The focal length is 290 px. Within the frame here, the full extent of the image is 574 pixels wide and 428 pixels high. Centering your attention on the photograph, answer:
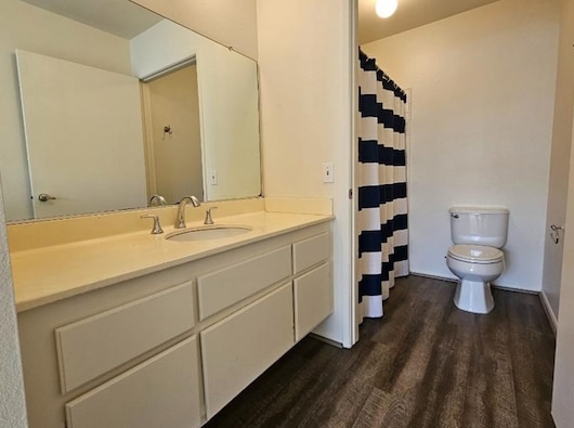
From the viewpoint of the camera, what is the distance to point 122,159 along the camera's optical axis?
4.25 ft

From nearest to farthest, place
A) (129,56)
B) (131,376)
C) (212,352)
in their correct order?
(131,376) → (212,352) → (129,56)

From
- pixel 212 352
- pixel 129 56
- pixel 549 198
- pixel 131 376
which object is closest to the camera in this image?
pixel 131 376

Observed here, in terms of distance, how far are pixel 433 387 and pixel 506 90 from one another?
2.28m

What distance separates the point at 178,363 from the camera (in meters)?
0.90

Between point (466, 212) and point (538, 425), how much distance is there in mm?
1568

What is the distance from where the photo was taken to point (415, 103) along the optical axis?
108 inches

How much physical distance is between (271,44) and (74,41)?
111cm

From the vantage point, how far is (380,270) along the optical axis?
2034mm

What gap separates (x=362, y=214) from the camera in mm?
1974

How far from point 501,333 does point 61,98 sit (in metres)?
2.63

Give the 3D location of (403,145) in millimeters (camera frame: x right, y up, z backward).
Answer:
(1075, 639, -2741)

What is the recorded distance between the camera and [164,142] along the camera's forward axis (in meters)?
1.47

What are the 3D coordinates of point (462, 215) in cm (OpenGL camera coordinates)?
(144, 0, -246)

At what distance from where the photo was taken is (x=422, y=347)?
1.74m

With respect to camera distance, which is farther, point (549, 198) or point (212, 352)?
point (549, 198)

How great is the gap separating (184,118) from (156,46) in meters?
0.36

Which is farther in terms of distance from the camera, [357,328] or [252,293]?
[357,328]

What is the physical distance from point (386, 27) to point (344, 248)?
218 centimetres

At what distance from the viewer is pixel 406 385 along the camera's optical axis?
144 centimetres

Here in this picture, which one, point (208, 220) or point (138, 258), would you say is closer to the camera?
point (138, 258)

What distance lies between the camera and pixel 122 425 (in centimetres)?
78

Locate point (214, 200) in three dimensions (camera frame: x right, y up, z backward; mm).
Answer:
(-432, 80, -1716)
